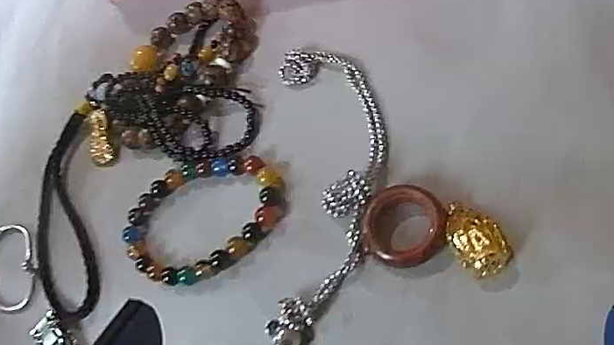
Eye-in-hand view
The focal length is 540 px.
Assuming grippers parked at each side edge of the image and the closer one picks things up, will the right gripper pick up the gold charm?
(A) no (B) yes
B
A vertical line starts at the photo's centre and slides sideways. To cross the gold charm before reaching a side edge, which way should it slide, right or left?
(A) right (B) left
A
